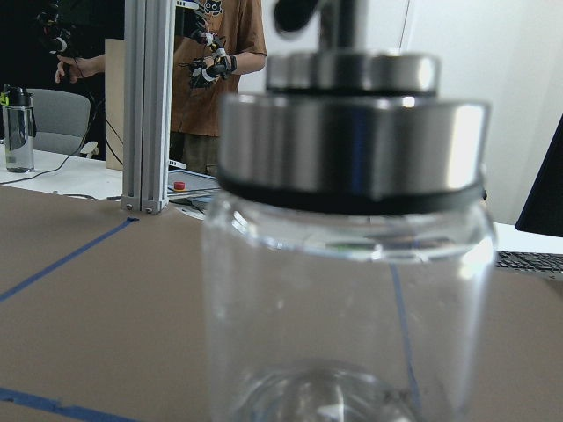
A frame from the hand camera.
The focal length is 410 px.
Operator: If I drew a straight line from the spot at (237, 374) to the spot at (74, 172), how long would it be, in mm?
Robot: 1139 millimetres.
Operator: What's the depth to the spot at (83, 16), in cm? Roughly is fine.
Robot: 121 centimetres.
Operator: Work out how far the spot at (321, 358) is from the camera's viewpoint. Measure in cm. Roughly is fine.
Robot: 26 centimetres.
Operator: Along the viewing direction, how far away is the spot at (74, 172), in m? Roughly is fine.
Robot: 1.22 metres.
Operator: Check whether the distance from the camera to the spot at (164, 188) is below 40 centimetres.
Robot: Nope.
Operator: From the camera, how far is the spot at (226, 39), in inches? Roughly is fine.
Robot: 68 inches.
